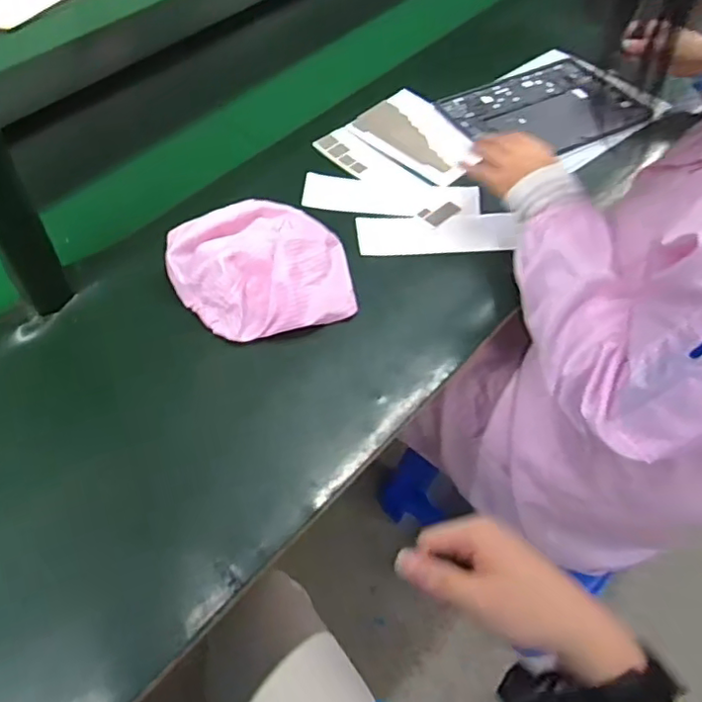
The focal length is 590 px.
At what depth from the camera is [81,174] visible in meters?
0.921

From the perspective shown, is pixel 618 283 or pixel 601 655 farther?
pixel 618 283

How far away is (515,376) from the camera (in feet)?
2.511

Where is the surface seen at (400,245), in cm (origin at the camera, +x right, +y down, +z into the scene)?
(5.5, -13.0, 70.5)

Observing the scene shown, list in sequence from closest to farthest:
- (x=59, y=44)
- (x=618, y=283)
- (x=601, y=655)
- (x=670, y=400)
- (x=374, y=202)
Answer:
(x=601, y=655) < (x=670, y=400) < (x=618, y=283) < (x=374, y=202) < (x=59, y=44)

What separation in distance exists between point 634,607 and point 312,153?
0.974 metres

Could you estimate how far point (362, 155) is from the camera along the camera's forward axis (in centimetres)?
79.2

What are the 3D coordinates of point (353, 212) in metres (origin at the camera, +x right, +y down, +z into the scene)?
(0.000, -0.180, 0.736)

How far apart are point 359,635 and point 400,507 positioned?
23.2cm

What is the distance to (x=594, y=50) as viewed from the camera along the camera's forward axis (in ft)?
2.918

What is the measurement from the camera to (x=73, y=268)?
2.064 ft

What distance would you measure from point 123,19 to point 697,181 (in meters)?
1.149

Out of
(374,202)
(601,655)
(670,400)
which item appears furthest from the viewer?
(374,202)

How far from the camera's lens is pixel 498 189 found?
0.673 meters

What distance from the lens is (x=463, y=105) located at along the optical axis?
0.862 metres

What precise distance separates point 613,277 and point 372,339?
0.233 metres

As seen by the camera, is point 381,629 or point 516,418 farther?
point 381,629

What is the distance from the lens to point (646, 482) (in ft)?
2.198

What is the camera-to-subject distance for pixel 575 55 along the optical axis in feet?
3.019

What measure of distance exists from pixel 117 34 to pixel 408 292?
3.205ft

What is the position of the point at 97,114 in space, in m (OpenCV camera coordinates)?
(-0.421, -0.396, 0.887)

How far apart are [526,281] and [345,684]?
0.457 metres

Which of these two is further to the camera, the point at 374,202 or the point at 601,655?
the point at 374,202
